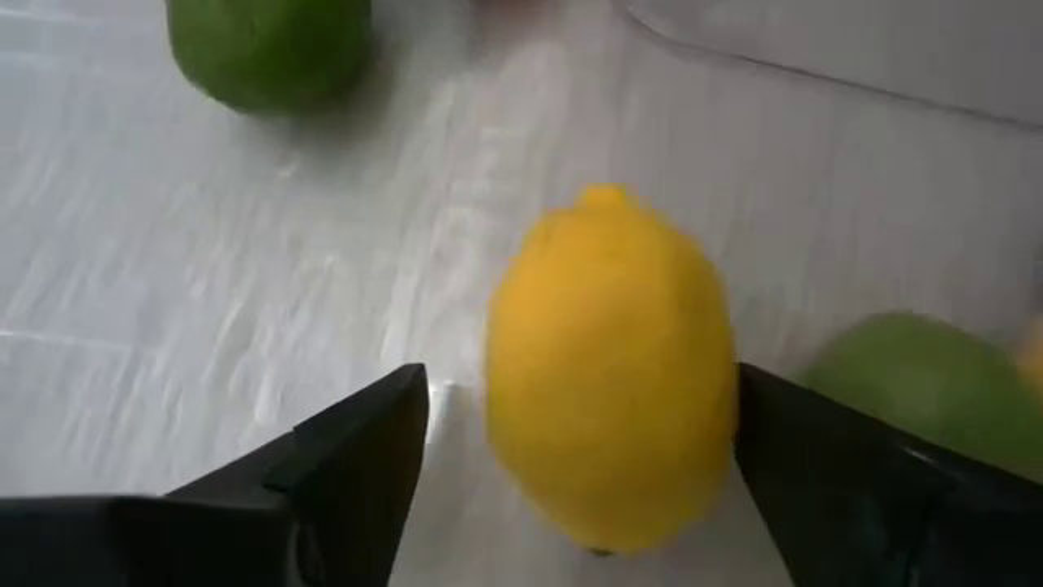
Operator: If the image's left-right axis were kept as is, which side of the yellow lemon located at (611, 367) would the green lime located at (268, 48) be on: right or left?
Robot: Left.
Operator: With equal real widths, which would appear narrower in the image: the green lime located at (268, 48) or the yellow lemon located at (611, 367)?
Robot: The green lime.
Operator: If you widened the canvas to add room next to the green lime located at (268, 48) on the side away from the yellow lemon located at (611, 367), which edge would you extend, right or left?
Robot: Left.
